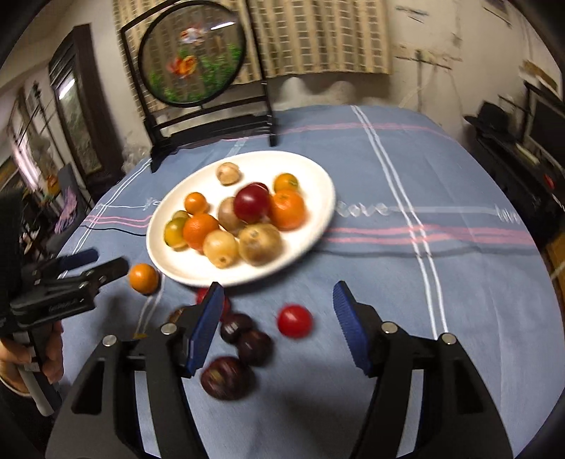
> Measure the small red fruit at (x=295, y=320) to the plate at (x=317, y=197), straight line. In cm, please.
15.9 centimetres
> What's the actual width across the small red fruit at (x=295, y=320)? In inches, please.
1.2 inches
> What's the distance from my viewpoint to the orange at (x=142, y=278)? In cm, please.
21.2 centimetres
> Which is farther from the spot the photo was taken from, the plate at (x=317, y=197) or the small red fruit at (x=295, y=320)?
the plate
